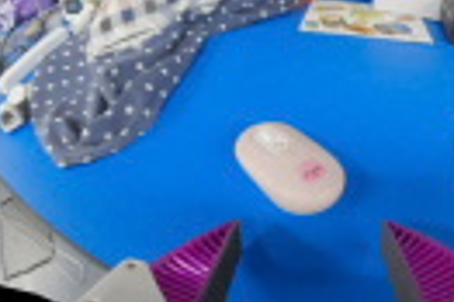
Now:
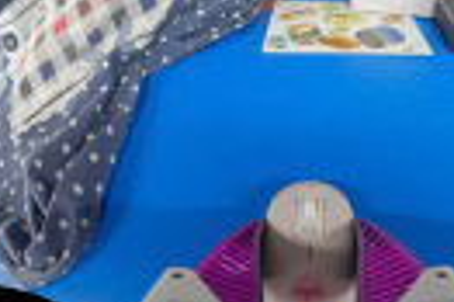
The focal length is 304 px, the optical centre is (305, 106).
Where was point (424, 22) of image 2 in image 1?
[432, 24]
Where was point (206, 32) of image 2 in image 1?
[257, 11]
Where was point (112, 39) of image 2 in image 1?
[185, 2]
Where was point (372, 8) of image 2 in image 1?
[389, 9]
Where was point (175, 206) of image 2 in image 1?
[221, 111]
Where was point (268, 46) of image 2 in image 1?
[304, 26]
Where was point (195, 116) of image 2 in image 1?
[244, 62]
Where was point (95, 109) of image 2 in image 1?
[165, 47]
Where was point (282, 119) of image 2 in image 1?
[309, 69]
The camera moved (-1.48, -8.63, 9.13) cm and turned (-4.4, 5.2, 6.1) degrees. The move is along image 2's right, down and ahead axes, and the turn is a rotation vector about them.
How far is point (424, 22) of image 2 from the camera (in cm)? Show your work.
Same point in image 1: (432, 24)
Lens distortion: too large to triangulate
Depth ≈ 42.3 cm
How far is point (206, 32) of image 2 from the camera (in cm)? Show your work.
Same point in image 1: (257, 11)
Lens distortion: too large to triangulate
Depth ≈ 36.4 cm
